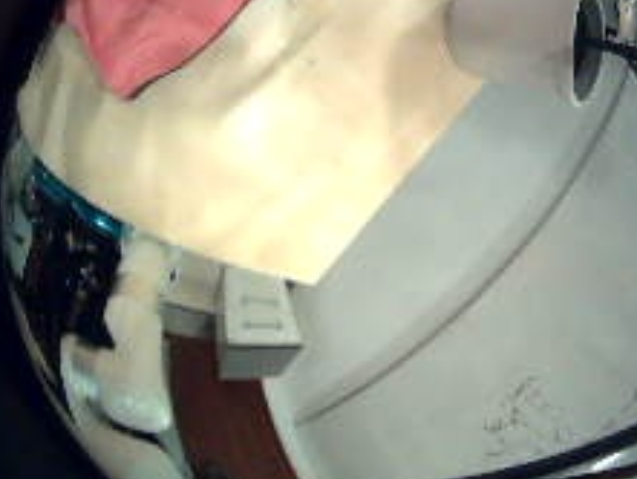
Which has more distance from the camera: the spot at pixel (459,180) or the spot at pixel (240,151)?
Answer:
It's the spot at pixel (459,180).
Next: depth of the spot at pixel (465,376) minus depth of the spot at pixel (214,128). I need it in cm.
Answer:
Just about 27.8 cm.
What is the depth value of the spot at pixel (306,122), in cm?
Answer:
The spot at pixel (306,122) sits about 28.0 cm away.
Distance of the spot at pixel (295,203) from the lens, in cm?
Answer:
About 36.3 cm.
How far does the spot at pixel (229,186) lie from the point of view of this shot, in cm?
Answer:
Approximately 31.7 cm.
If you stretched a string from the spot at pixel (240,151) straight to the spot at pixel (229,186), how long would it be, in cm?
Answer:
Approximately 5.6 cm.
what's the real distance the spot at pixel (306,122) to the spot at pixel (295,203)
I need it in cm.
Answer:
approx 13.2 cm
need distance the spot at pixel (214,128) to the spot at pixel (459,180)
I need it in cm.
Answer:
approx 81.4 cm
